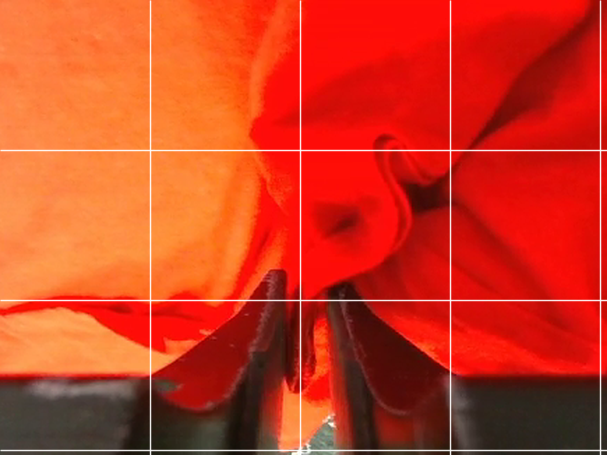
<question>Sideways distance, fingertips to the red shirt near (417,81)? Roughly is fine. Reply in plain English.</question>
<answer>From here, 3 centimetres right.</answer>
